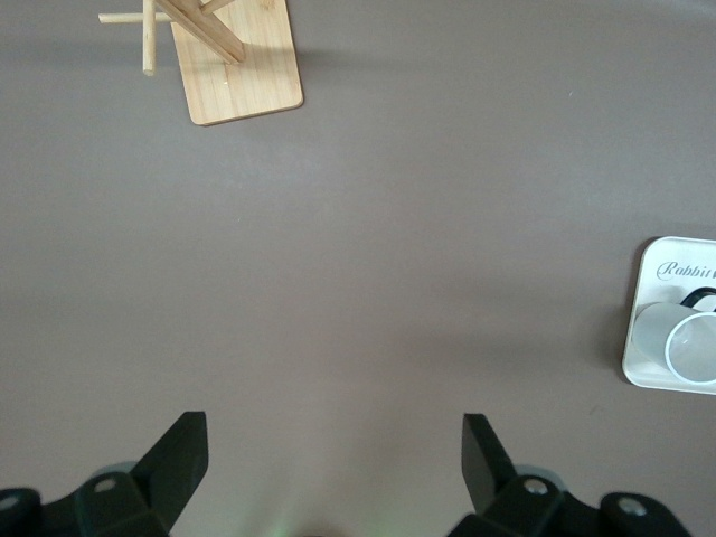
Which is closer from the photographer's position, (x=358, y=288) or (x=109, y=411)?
(x=358, y=288)

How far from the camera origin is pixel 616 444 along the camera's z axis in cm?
65.5

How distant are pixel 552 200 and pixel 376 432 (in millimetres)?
430

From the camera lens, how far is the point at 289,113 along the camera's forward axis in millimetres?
610

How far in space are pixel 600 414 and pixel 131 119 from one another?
0.818 m

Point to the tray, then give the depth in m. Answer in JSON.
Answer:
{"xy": [642, 369], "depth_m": 0.628}

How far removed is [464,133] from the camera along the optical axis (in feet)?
1.981

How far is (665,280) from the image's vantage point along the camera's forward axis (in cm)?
61.5

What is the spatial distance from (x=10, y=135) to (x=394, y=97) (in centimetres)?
56.2

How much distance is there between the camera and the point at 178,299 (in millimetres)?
652

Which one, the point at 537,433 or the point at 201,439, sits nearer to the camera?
the point at 201,439

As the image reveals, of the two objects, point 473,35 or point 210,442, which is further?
point 210,442

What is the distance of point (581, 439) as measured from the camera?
2.150 feet

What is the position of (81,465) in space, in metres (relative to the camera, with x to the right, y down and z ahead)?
(-0.455, 0.312, 0.696)

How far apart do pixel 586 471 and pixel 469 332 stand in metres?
0.288

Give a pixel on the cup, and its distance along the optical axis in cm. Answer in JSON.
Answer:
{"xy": [682, 341], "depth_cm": 62.4}

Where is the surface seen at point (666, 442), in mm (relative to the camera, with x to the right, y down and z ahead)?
(461, 256, 651)

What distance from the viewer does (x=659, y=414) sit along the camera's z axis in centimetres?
64.6

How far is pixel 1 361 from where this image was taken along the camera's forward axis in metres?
0.677
